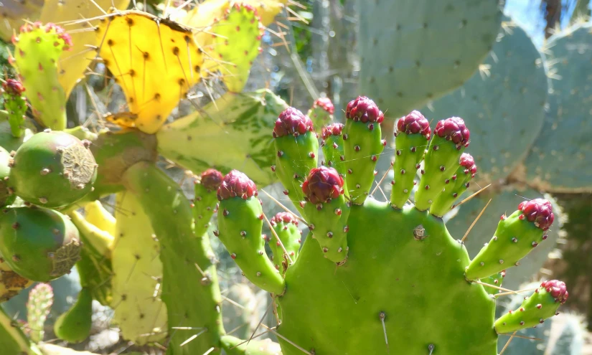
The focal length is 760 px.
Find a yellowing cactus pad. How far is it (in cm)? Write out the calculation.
Position in the image: (150, 65)
Edge pixels: (133, 11), (164, 121)
Size in the image = sqrt((164 - 133)^2 + (121 - 11)^2) = 114 px
True size: about 8.7 cm
Distance = focal length * true size / size in the image = 760 * 8.7 / 114 = 58.0 cm
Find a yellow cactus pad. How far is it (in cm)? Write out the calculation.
Position in the image: (137, 275)
Edge pixels: (128, 193), (144, 343)
Size in the image = sqrt((144 - 128)^2 + (343 - 193)^2) = 151 px
True size: about 12.7 cm
Distance = focal length * true size / size in the image = 760 * 12.7 / 151 = 63.9 cm
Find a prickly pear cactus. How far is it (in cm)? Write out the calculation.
Position in the image: (501, 102)
Edge pixels: (482, 184), (518, 26)
Size in the image = sqrt((518 - 482)^2 + (184 - 26)^2) = 162 px
True size: about 22.2 cm
Distance = focal length * true size / size in the image = 760 * 22.2 / 162 = 104.1 cm
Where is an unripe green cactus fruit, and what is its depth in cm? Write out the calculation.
Position in the image: (42, 71)
Edge pixels: (35, 22), (52, 128)
Size in the image = sqrt((52 - 35)^2 + (128 - 22)^2) = 107 px
True size: about 7.8 cm
Distance = focal length * true size / size in the image = 760 * 7.8 / 107 = 55.4 cm
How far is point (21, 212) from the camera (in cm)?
47.2
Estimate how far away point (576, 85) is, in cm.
108.3
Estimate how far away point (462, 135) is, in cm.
41.9
